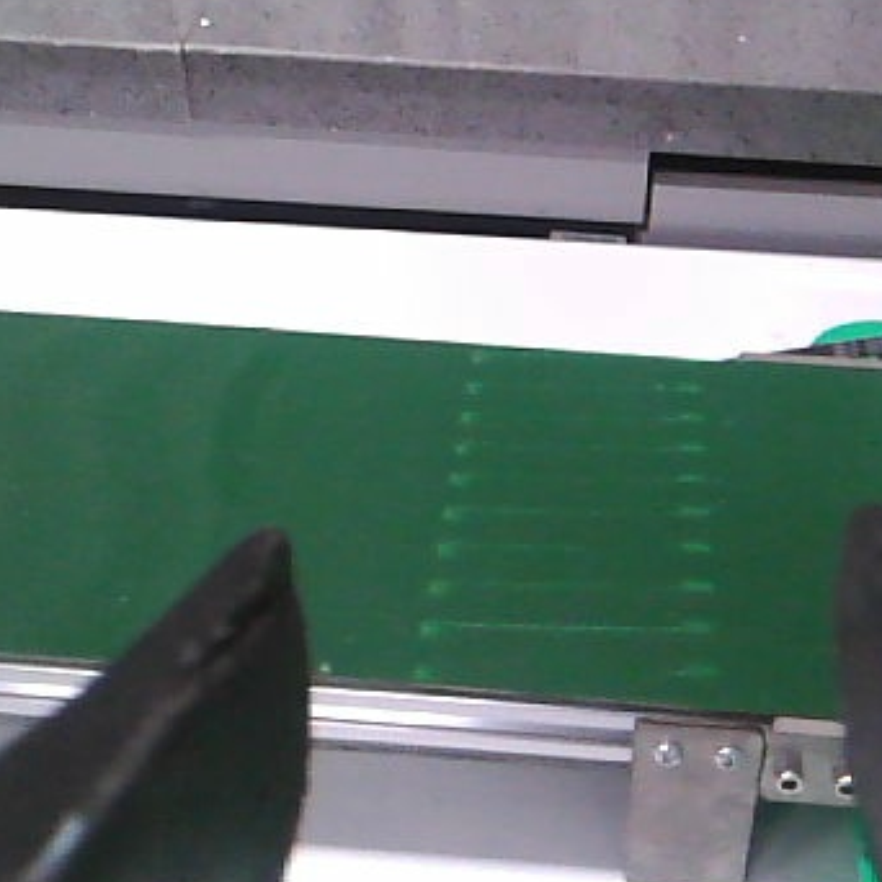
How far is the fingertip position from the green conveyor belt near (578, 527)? 0.266 m
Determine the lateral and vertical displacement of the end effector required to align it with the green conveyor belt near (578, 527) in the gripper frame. 0.002 m to the right, then 0.135 m down
